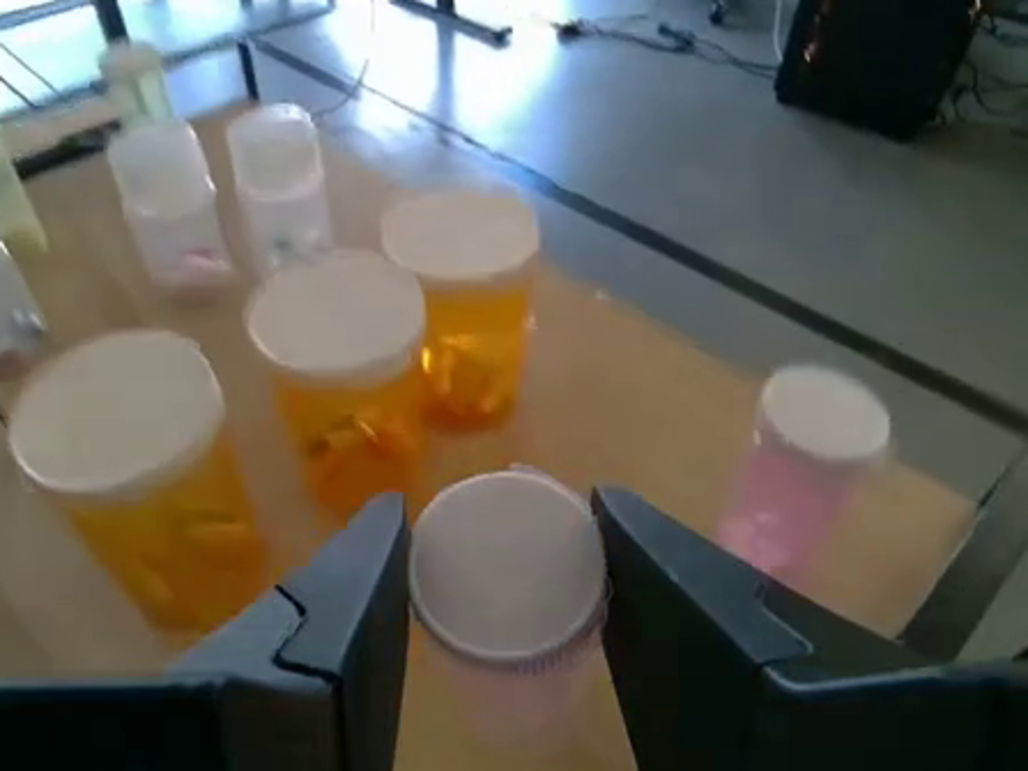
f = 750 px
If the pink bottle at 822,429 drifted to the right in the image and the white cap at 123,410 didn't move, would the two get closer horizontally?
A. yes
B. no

B

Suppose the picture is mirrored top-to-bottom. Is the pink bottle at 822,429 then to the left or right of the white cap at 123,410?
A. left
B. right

B

